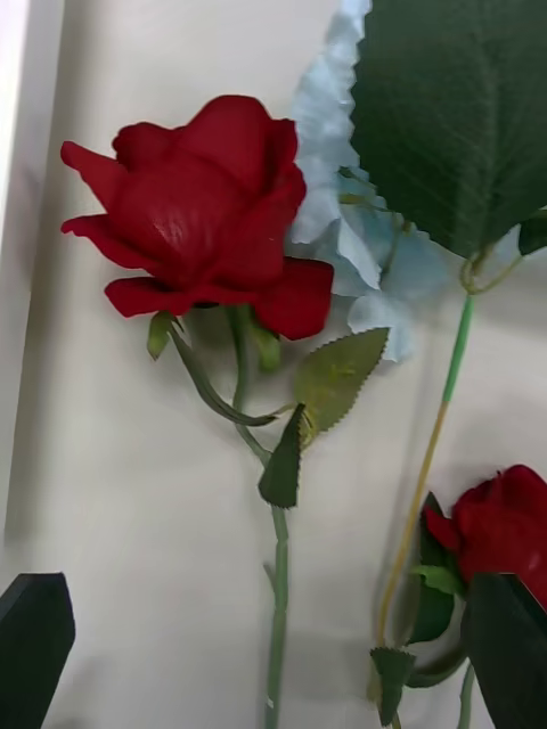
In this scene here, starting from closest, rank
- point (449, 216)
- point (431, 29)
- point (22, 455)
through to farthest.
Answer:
point (431, 29)
point (449, 216)
point (22, 455)

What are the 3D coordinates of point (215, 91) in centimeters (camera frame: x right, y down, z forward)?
(-2.5, -12.4, 20.1)

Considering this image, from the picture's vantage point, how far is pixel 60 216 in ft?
0.629

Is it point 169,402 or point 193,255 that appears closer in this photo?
point 193,255

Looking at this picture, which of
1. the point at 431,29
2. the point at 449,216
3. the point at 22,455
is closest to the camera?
the point at 431,29

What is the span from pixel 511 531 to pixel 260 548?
0.110 m

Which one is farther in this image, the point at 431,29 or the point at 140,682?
the point at 140,682

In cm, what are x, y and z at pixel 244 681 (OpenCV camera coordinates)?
(-1.3, 15.4, 21.4)

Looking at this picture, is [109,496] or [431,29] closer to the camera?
[431,29]

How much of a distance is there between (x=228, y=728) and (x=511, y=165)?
0.270 metres

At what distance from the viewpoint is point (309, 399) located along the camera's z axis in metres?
0.202

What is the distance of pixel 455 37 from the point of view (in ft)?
0.425

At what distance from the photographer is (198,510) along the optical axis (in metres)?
0.207

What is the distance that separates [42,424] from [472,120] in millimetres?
201

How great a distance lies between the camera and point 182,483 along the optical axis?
0.674ft

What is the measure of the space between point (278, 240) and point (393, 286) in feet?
0.276

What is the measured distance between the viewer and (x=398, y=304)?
0.219m

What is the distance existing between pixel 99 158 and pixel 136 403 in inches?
4.05

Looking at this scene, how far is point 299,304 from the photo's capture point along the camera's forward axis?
179 mm

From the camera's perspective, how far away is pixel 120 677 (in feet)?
0.670

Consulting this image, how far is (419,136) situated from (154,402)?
0.487ft

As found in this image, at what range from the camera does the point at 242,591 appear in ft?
0.696

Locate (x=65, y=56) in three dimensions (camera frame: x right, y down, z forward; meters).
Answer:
(-0.088, -0.133, 0.190)
